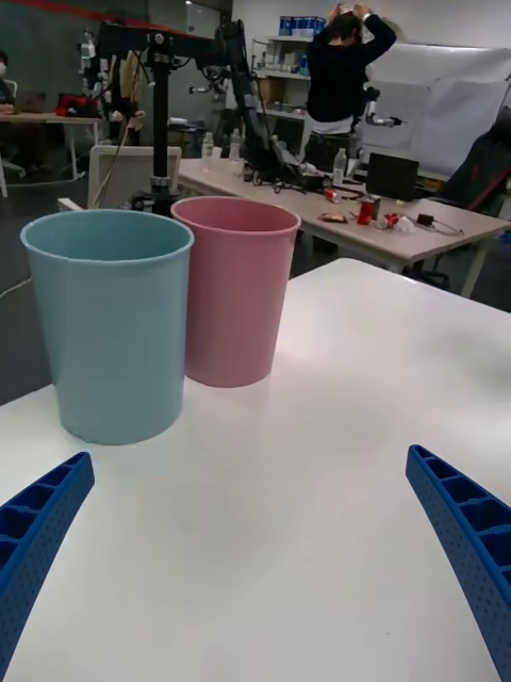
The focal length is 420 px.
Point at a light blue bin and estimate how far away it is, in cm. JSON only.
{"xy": [112, 309], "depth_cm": 37.8}
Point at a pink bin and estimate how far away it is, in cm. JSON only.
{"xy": [240, 266], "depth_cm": 48.4}
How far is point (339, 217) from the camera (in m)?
1.77
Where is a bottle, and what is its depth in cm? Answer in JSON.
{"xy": [340, 166], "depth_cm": 243.7}
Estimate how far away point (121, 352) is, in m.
0.41
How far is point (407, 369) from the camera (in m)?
0.67
